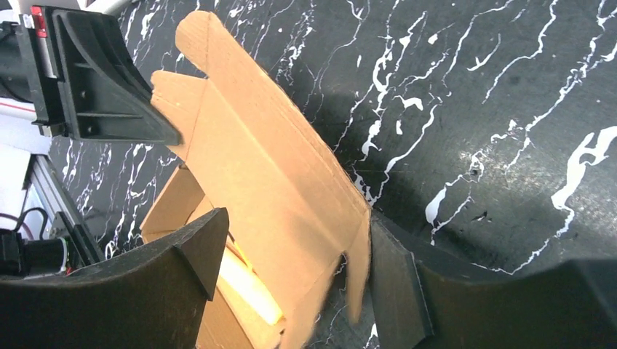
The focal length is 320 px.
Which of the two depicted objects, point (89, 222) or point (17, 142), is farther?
point (17, 142)

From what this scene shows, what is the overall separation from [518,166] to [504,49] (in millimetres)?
76

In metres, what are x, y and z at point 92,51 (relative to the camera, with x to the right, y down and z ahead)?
(-0.168, -0.097, 0.241)

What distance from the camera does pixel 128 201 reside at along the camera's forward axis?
47.0 cm

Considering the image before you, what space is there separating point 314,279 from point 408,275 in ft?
0.36

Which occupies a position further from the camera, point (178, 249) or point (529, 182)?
point (529, 182)

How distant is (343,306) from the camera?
25.7 cm

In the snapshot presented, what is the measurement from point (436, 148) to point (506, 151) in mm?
43

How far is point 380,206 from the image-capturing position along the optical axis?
243 mm

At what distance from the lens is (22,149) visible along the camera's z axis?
0.70 metres

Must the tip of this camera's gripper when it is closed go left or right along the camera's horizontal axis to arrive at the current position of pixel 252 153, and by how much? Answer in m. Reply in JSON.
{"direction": "left", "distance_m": 0.031}

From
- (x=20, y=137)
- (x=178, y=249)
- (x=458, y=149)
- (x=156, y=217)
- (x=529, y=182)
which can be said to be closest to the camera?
(x=178, y=249)

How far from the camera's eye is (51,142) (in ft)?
2.36

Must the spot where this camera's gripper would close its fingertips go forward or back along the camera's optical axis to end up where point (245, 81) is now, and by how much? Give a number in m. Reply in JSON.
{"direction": "forward", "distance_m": 0.047}

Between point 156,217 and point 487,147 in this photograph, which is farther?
point 156,217

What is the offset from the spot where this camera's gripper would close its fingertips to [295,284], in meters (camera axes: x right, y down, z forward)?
(-0.001, 0.050, 0.050)

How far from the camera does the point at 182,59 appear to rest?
1.352ft

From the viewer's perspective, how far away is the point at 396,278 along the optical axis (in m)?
0.10

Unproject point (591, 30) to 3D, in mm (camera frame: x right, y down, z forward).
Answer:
(161, -84, 178)

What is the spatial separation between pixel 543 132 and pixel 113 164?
55.9 cm

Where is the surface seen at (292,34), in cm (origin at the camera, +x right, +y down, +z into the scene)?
(-1.7, -14.0, 30.8)

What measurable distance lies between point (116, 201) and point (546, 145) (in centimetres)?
53.9

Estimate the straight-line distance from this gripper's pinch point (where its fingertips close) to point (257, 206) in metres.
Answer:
0.07

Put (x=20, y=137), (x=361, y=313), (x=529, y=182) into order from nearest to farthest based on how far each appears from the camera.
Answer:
(x=529, y=182) → (x=361, y=313) → (x=20, y=137)

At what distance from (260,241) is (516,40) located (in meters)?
0.21

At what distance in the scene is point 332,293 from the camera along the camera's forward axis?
0.861 ft

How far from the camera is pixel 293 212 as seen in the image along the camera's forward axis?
0.19 m
